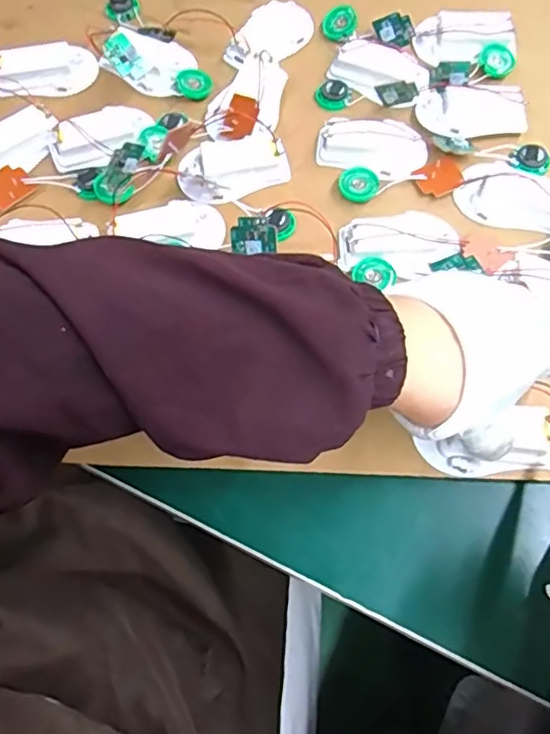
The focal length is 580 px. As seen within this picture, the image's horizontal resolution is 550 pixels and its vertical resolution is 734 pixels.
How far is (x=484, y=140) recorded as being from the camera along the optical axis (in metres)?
0.430

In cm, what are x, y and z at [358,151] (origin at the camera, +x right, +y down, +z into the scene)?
(6.1, -15.8, 42.6)

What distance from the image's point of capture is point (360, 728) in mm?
855

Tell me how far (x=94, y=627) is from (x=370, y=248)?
1.015 feet

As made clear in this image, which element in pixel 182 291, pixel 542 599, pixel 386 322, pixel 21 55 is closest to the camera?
pixel 182 291

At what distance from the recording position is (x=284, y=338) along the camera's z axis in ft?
0.702

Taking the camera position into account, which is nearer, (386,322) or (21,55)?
(386,322)

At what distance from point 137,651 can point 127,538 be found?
9.7cm

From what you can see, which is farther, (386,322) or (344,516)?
(344,516)

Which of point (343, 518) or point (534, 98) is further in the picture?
point (534, 98)

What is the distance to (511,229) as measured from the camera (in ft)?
1.311

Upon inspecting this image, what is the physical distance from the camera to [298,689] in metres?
0.460

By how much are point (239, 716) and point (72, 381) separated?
339 millimetres

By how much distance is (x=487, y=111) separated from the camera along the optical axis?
43.2 centimetres

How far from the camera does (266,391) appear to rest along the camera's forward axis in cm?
21.3

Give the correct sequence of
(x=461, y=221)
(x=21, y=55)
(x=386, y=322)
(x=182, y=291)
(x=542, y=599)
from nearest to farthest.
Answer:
1. (x=182, y=291)
2. (x=386, y=322)
3. (x=542, y=599)
4. (x=461, y=221)
5. (x=21, y=55)

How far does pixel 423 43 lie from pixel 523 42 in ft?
0.257

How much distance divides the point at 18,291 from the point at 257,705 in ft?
1.220

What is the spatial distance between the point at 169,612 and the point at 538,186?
41.5cm

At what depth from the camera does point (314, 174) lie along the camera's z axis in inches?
17.07

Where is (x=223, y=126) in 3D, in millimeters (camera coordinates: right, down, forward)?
(-39, -180, 433)

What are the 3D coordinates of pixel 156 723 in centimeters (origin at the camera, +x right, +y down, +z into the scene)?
(-7.3, 22.0, 35.8)

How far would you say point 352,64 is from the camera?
1.483ft
